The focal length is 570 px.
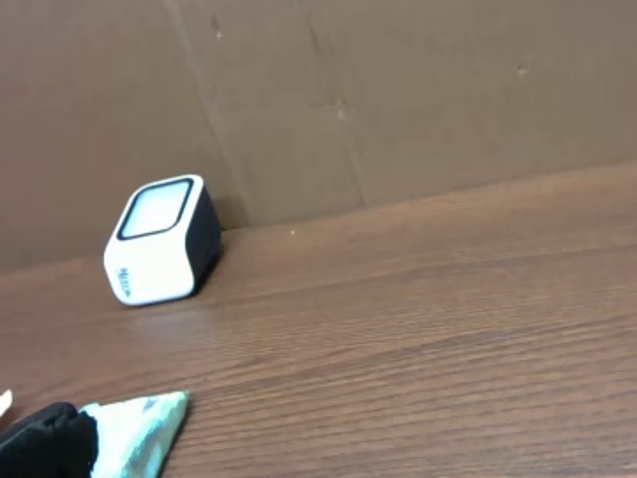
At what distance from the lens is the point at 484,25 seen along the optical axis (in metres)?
0.531

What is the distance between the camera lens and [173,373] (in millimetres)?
478

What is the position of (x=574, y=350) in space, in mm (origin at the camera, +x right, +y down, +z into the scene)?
(163, 71, 349)

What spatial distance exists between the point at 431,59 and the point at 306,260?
238 millimetres

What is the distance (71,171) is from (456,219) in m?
0.485

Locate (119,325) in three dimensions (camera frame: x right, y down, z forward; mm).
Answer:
(-190, 84, 584)

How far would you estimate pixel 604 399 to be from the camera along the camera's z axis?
1.011 feet

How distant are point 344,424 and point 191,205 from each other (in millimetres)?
319

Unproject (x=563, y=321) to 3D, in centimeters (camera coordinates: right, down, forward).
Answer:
(16.8, 5.7, 37.5)

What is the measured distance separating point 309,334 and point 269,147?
26.9 cm

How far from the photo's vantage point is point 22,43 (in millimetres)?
679

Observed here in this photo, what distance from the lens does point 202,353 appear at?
49.2cm

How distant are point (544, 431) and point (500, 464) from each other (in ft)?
0.106

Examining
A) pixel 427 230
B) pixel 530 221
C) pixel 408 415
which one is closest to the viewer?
pixel 408 415

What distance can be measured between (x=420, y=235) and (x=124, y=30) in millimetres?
387

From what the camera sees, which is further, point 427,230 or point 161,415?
point 427,230

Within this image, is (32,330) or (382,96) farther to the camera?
(32,330)

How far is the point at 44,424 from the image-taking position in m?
0.090

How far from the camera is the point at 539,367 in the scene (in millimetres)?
347

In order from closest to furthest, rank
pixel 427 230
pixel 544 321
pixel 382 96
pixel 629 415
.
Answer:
pixel 629 415
pixel 544 321
pixel 427 230
pixel 382 96

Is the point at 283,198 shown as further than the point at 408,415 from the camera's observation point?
Yes

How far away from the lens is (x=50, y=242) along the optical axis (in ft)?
2.690

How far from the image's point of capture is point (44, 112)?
2.353 feet
